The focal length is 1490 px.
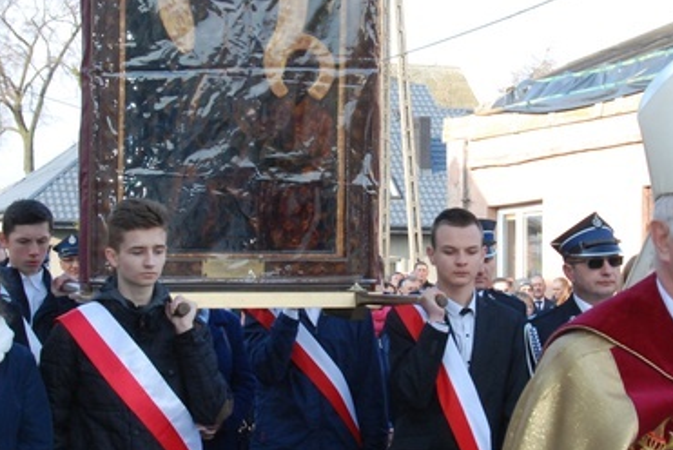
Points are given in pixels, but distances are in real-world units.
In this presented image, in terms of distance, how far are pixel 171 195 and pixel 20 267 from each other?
5.29 feet

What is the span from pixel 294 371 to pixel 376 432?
47 cm

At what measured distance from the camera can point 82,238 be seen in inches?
240

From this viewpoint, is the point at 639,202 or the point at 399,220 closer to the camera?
the point at 639,202

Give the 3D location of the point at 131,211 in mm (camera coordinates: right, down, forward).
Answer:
(-737, -49, 5383)

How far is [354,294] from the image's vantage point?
19.6 ft

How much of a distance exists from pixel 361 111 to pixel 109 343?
1.50m

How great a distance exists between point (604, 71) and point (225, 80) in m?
15.1

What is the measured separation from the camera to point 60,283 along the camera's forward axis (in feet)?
23.2

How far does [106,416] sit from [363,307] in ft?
4.21

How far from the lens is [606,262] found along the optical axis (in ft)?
21.6

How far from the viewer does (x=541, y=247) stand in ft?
72.0

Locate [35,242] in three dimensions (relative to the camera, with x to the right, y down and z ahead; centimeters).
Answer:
(-146, 8, 727)

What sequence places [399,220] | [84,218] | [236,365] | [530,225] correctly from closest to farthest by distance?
[84,218] → [236,365] → [530,225] → [399,220]

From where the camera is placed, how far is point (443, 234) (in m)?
5.76

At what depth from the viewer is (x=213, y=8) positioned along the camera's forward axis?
600cm

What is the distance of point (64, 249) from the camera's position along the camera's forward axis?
1010cm

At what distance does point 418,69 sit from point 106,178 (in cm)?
5507

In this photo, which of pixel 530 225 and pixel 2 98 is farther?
pixel 2 98

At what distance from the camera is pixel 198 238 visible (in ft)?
19.9

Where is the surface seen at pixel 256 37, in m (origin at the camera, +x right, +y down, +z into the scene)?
(-0.32, -0.76, 6.05)

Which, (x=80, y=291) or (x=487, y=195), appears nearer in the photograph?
(x=80, y=291)

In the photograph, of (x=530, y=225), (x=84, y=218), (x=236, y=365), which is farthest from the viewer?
(x=530, y=225)
